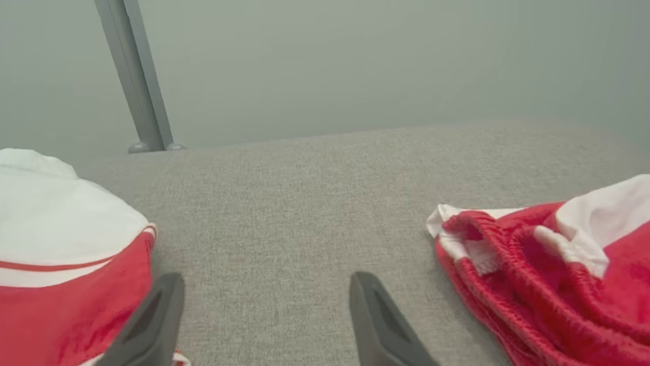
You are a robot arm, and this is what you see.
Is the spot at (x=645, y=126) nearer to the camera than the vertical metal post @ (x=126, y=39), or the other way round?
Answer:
The nearer one is the vertical metal post @ (x=126, y=39).
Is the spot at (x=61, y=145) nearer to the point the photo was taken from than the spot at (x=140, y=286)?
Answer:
no
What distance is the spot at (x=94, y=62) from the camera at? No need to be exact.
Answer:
59 cm.
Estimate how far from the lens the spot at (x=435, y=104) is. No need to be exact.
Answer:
Approximately 68 cm.
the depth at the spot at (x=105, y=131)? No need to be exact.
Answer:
Its depth is about 65 cm.
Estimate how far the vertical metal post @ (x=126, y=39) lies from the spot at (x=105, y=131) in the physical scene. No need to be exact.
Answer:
Close to 15 cm.
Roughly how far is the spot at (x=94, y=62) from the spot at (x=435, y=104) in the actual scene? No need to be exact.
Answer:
Around 52 cm.
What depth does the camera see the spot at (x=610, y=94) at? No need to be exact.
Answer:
Somewhere near 71 cm.
